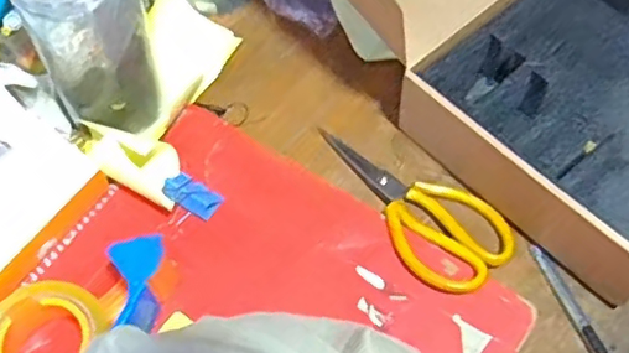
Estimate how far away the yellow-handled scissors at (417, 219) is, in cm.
64.4
